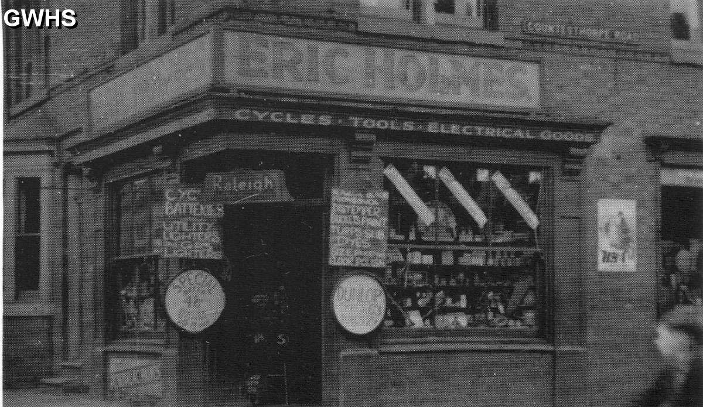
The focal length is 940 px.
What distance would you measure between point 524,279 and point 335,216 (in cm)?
263

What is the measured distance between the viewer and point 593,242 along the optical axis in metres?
11.6

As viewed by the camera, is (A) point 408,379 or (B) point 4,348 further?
(B) point 4,348

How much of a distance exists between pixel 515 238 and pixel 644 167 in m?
2.01

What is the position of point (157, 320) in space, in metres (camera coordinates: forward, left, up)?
(11.82, 2.45, -1.48)

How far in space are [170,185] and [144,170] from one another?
4.13 ft

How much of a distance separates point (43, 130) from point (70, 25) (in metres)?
5.93

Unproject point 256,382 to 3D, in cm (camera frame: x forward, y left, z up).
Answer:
(1117, 114, -213)

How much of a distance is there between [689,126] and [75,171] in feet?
28.7

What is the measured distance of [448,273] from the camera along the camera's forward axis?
11.3 meters

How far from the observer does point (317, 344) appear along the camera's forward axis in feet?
37.5

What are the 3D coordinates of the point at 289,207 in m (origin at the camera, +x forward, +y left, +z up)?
(11.20, 0.74, -0.05)

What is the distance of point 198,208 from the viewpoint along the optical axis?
10656mm

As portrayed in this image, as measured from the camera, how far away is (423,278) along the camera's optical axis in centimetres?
1114

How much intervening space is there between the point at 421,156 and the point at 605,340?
329 centimetres

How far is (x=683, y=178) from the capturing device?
12078 millimetres

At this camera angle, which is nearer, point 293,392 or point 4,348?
point 293,392

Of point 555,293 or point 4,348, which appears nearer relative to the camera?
point 555,293

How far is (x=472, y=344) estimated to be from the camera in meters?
11.1

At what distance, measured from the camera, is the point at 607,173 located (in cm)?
1169

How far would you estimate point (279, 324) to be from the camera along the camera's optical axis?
448 inches
